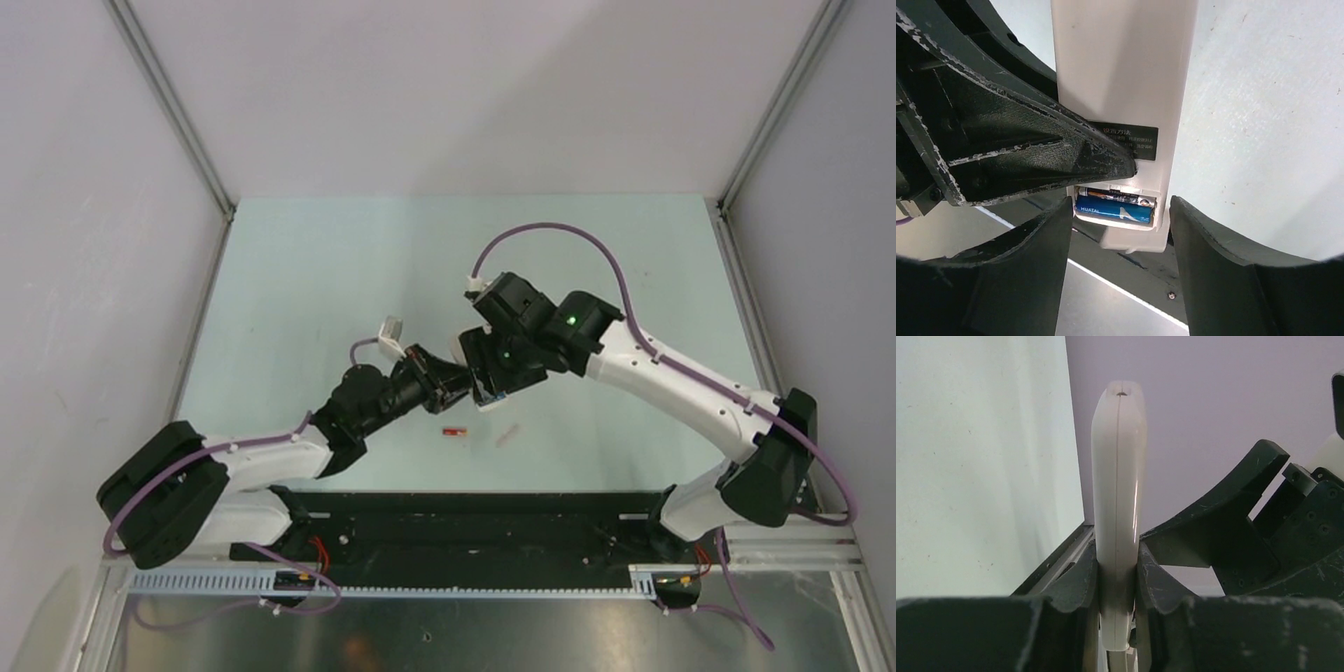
Still short of the remote control located at column 1123, row 84 after the jaws advance 3.5cm straight ahead?
=> no
my fingertips and the bright blue battery located at column 1114, row 208: how far apart? In cm, please.
=> 0.6cm
